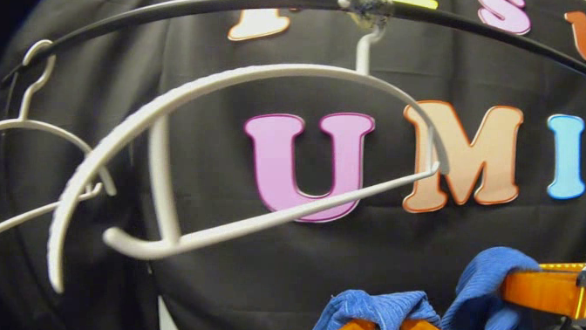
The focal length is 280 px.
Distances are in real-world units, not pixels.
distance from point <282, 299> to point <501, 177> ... 65.8 cm
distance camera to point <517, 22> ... 54.3 cm
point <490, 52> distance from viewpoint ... 54.9 cm
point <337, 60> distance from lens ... 63.7 cm
